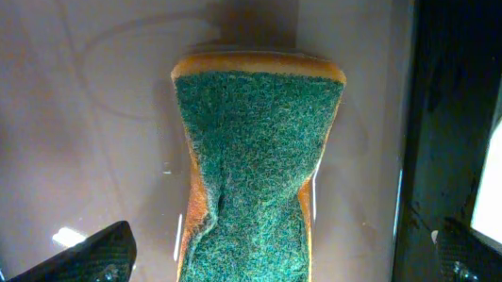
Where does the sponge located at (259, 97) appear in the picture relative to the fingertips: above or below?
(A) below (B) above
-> B
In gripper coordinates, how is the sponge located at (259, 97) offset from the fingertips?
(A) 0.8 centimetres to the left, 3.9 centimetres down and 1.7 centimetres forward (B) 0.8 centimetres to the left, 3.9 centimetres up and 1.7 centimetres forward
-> B
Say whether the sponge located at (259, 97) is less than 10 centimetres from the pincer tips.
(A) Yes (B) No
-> A
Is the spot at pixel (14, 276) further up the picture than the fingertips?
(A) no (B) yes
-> A
